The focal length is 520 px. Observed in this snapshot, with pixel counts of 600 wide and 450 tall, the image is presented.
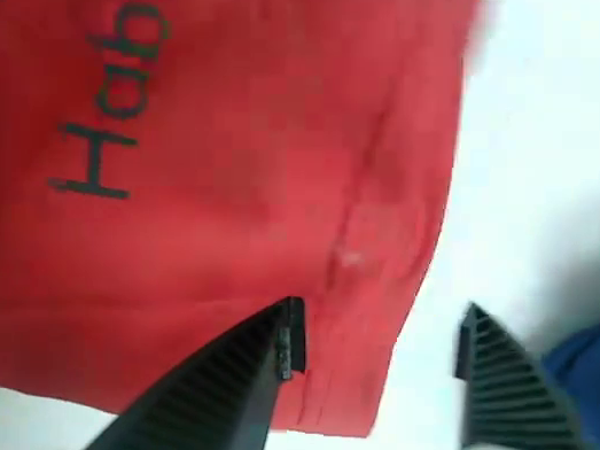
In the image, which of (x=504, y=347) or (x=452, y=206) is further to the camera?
(x=452, y=206)

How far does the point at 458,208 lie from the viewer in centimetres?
16.6

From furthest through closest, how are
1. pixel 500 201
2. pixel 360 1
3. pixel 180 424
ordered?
pixel 500 201 > pixel 360 1 > pixel 180 424

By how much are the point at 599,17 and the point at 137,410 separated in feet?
0.515

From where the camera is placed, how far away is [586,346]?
0.167m

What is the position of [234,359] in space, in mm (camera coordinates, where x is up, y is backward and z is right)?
(-28, -108, -14)

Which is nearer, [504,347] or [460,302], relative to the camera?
[504,347]

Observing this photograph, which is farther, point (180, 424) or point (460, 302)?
point (460, 302)

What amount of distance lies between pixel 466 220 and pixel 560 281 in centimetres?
4.0

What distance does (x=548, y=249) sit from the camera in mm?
168

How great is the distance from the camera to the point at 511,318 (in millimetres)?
176

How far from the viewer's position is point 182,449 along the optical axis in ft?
0.277

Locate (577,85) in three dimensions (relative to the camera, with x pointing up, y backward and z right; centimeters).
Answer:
(4.2, -15.2, 8.3)

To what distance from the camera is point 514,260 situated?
6.69 inches

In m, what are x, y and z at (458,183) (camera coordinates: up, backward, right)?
(0.013, -0.163, 0.051)

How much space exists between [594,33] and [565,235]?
62 mm

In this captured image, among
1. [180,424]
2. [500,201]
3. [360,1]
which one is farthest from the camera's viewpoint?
[500,201]

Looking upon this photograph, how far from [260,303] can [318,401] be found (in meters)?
0.041

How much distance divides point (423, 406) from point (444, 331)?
0.032 m

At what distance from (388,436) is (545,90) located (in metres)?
0.134

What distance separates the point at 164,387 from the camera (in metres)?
0.098

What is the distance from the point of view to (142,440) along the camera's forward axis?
0.085 meters

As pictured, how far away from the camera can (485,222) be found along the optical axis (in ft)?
0.546
